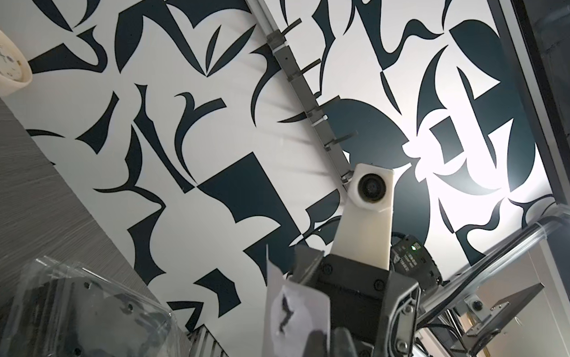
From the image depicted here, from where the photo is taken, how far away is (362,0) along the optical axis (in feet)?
2.08

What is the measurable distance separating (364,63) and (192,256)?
1.797ft

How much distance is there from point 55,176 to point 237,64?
368mm

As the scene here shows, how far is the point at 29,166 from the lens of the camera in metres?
0.52

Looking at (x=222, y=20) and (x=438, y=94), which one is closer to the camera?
(x=222, y=20)

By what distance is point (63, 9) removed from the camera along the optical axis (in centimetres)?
60.3

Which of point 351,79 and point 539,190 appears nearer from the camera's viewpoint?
point 351,79

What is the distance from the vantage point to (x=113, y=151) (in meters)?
0.65

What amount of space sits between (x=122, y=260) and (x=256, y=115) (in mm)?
363

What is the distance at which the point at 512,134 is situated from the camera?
27.48 inches

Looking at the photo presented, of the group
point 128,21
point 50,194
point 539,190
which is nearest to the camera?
point 50,194

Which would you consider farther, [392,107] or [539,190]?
[539,190]

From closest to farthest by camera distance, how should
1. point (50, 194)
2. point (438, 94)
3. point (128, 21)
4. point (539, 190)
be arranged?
1. point (50, 194)
2. point (128, 21)
3. point (438, 94)
4. point (539, 190)

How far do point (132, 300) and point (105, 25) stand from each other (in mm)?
477

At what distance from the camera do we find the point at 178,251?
685 millimetres

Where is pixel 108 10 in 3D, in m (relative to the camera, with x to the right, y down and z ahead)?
(-0.323, -0.293, 0.608)

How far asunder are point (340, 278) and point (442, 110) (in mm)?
620

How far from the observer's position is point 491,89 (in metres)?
0.68

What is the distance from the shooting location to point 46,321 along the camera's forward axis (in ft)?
1.03

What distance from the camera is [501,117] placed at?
27.16 inches

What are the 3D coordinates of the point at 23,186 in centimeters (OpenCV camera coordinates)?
(-37.3, 1.1, 49.1)

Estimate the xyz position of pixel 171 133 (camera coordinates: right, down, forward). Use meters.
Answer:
(-0.224, -0.086, 0.648)

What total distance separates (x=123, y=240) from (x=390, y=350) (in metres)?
0.64
